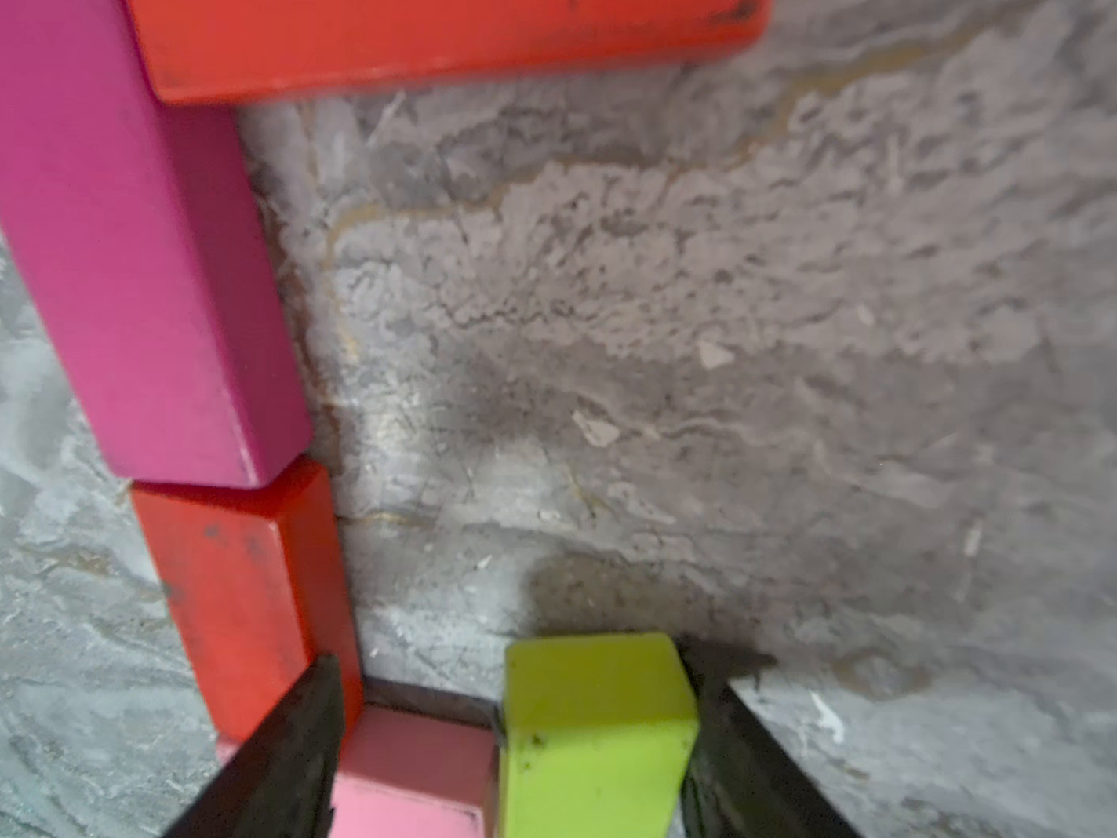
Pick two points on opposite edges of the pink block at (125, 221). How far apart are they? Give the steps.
True size: about 3.2 cm
Edges: (19, 270), (243, 168)
Size in pixels = sqrt((243 - 19)^2 + (270 - 168)^2) = 246 px
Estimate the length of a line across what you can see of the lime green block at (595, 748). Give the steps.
True size: about 2.9 cm
Edges: (505, 748), (691, 748)
Size in pixels = 691 - 505 = 186 px
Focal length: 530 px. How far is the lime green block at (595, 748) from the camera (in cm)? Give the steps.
Distance from the camera = focal length * true size / size in pixels = 530 * 2.9 / 186 = 8.3 cm
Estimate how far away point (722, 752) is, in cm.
7.5
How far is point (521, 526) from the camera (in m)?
0.090
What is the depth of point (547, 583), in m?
0.094
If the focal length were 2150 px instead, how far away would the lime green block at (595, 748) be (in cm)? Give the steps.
Distance from the camera = focal length * true size / size in pixels = 2150 * 2.9 / 186 = 33.5 cm
